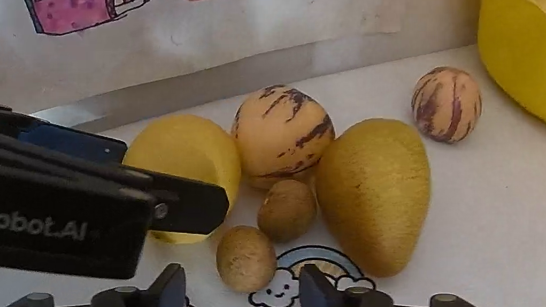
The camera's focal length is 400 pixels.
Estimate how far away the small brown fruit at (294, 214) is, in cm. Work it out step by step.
Physical size ≈ 2.4 cm
Endpoints: (264, 200), (312, 223)
Size in pixels = √((312 − 264)² + (223 − 200)²) = 53 px
Depth = focal length × physical size ÷ size in pixels = 400 × 2.4 ÷ 53 = 18.1 cm
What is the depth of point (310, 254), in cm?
18.4
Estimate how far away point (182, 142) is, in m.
0.16
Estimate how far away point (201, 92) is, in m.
0.25
